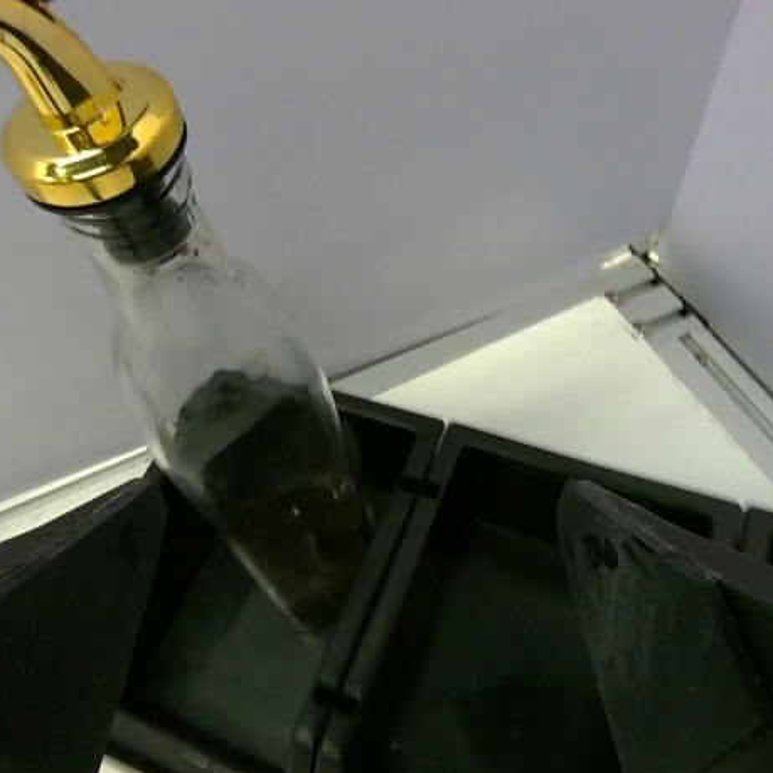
<question>Fingertips: closer than 6.6 cm to the gold spout? Answer yes or no.</question>
<answer>No.</answer>
<question>Please find the distance between the black compartmented tray at (229, 698) and the gripper's fingertips. I need it in cm. Number only.</question>
<answer>20.7</answer>
